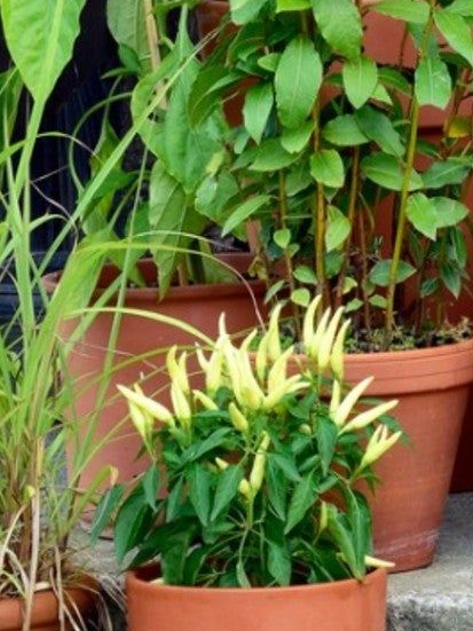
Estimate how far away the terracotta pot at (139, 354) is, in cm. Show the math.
Edges: (246, 278), (78, 487)
True size ≈ 28.6 cm
Size in pixels = √((246 - 78)² + (487 - 278)²) = 268 px
Focal length ≈ 2510 px
Depth = focal length × true size / size in pixels = 2510 × 28.6 / 268 = 267.9 cm
